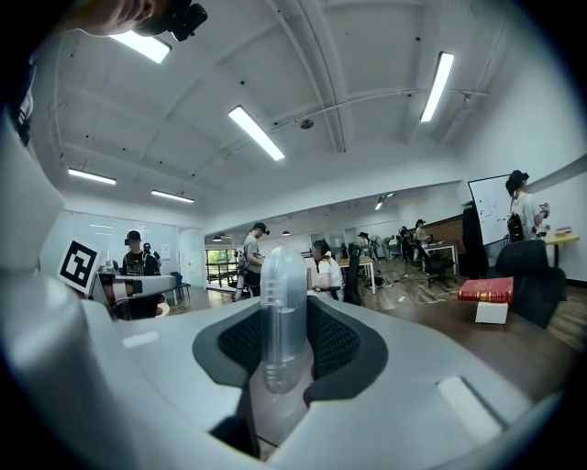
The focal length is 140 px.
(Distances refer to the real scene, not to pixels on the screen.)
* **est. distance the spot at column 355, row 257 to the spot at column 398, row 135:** 3.18 m.
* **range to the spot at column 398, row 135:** 2.43 m.
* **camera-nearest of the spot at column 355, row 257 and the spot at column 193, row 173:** The spot at column 355, row 257.
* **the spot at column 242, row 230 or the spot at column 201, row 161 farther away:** The spot at column 242, row 230.
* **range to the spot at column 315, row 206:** 3.18 m.
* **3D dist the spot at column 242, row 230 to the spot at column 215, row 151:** 3.07 m.
